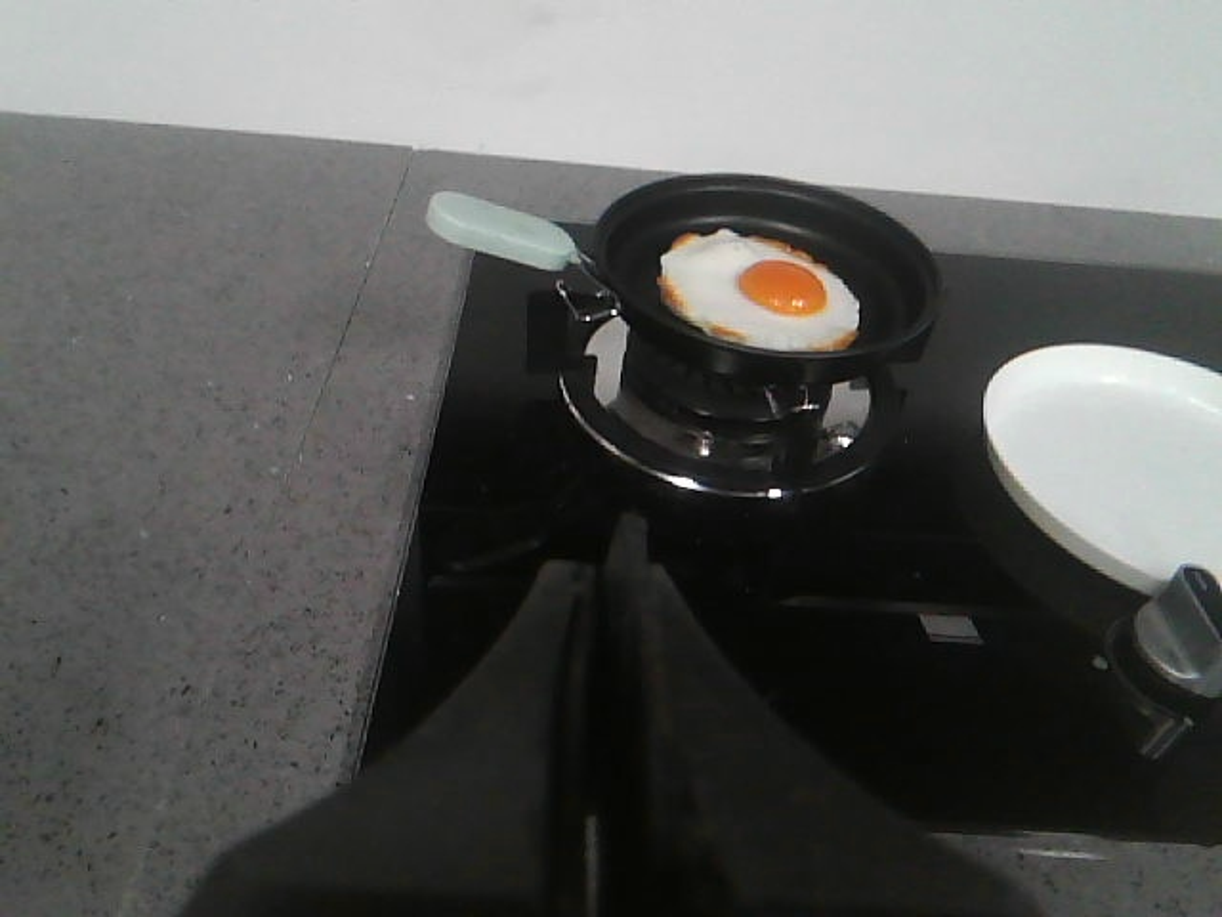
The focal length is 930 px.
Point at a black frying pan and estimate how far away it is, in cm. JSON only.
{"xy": [892, 279], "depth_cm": 45.9}
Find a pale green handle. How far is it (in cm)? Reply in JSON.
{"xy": [503, 230], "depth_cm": 39.3}
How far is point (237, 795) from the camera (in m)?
0.315
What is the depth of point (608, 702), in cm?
10.9
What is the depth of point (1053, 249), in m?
0.667
